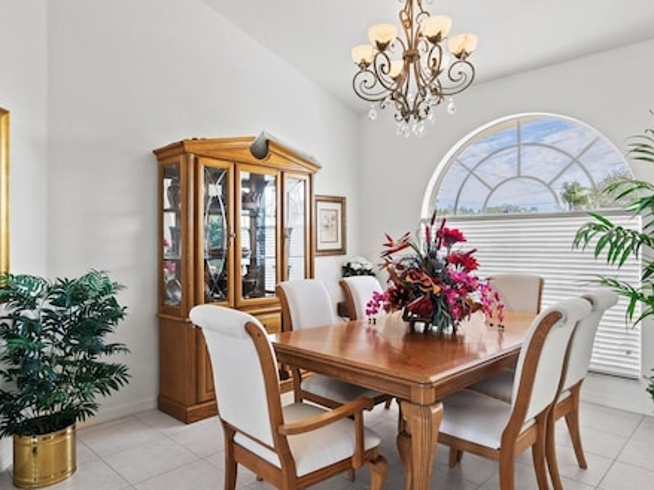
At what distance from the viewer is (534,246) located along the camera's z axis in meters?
4.11

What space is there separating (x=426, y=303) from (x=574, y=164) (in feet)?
7.83

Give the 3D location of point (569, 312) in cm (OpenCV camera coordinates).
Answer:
(92, 26, 182)

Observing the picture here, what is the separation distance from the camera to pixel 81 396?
7.50 feet

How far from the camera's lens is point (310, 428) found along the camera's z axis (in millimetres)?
1646

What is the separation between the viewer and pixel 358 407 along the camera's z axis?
70.4 inches

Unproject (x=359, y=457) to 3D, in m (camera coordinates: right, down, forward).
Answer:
(0.13, 0.86, 1.85)

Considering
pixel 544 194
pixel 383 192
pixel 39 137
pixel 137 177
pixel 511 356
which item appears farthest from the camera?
pixel 383 192

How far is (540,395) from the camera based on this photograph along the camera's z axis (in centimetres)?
197

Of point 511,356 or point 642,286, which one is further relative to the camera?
point 642,286

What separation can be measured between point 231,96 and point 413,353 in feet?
9.33

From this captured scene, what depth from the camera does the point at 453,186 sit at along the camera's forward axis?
4.64 meters

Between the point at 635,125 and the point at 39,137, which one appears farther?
the point at 635,125

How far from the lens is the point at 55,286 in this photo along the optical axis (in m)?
2.35

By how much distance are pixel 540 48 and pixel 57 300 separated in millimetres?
3812

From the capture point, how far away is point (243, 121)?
13.2 feet

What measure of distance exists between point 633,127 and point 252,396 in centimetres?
346

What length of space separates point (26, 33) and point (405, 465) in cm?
322

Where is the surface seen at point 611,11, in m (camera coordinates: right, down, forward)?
(1.88, -1.55, 3.18)

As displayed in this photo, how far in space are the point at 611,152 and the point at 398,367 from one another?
2.96m

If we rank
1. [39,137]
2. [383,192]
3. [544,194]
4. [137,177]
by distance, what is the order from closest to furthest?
[39,137] → [137,177] → [544,194] → [383,192]

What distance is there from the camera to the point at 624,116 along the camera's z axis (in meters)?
3.58

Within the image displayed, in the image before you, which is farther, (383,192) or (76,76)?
(383,192)
